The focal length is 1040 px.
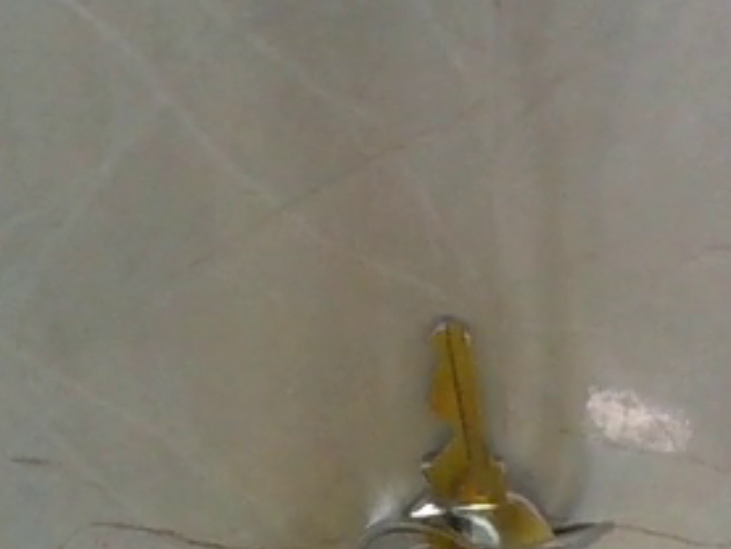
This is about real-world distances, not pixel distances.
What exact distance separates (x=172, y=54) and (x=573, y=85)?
0.03 metres

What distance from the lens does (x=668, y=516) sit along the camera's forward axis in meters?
0.10

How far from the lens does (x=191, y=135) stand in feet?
0.25

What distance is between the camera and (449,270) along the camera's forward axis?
8.2 cm

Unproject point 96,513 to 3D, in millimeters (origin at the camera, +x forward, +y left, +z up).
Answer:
(94, 23, -21)

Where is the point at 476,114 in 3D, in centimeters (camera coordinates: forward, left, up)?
(7.5, -0.8, 1.2)

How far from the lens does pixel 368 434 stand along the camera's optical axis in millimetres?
91

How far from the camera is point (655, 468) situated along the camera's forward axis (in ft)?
0.31

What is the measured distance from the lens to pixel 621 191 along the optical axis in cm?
7.9

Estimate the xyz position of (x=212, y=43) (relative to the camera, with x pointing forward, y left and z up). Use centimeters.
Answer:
(7.2, 1.0, 1.6)

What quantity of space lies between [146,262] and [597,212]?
0.115ft

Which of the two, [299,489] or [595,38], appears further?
[299,489]

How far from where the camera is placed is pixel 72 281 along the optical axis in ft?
0.27

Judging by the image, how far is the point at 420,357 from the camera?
0.09 meters

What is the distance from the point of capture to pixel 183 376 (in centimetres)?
8.7

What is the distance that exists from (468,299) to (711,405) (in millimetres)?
26

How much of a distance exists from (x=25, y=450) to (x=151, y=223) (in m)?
0.03

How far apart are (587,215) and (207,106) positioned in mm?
30
